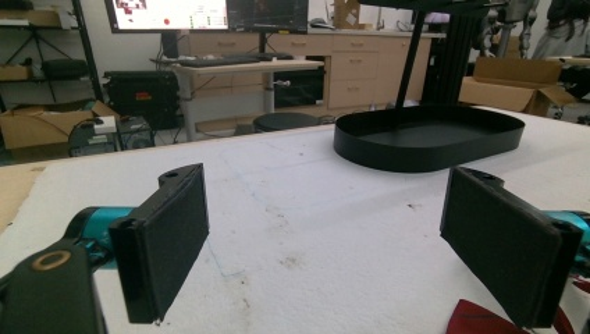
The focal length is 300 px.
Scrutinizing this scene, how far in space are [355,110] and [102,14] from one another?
2.498 metres

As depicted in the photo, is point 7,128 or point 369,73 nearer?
point 7,128

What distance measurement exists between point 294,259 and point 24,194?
268 millimetres

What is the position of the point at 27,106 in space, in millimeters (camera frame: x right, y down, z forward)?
(-1938, -439, 2167)

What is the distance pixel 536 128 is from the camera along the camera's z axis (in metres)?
0.517

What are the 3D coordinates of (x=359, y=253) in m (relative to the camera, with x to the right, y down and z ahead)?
(0.045, 0.060, 0.208)

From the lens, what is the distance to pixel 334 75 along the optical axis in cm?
306.3

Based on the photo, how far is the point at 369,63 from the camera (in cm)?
321.0

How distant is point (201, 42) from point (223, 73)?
111.6cm

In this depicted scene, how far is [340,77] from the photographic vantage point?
121.96 inches

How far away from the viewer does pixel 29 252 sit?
0.669 feet

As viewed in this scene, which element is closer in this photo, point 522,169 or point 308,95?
point 522,169

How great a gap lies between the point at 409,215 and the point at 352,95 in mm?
3158

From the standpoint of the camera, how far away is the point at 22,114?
1887 millimetres

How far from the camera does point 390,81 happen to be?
344.1cm

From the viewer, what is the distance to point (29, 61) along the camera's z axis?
2365mm

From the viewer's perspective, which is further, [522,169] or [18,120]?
[18,120]

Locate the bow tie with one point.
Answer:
[480,320]
